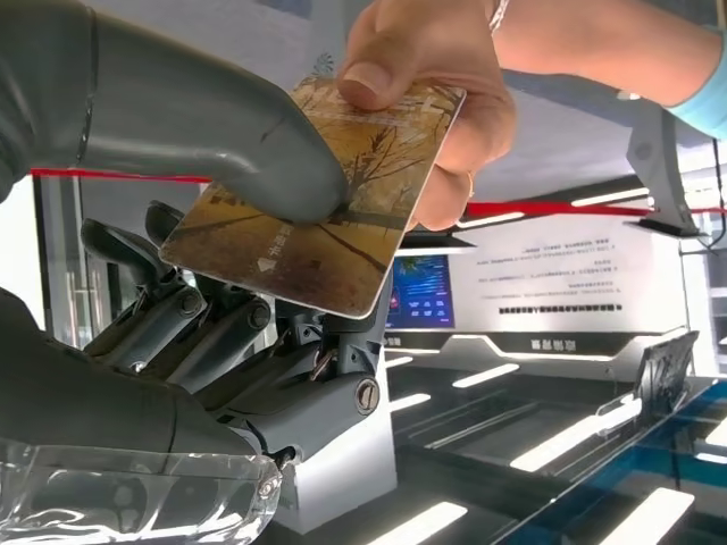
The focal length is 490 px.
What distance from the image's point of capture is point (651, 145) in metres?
2.883

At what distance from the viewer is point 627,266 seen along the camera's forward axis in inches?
226.57

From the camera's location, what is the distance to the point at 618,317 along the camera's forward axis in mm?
5869

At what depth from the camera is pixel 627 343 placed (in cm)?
581.1

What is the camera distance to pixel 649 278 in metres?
5.626
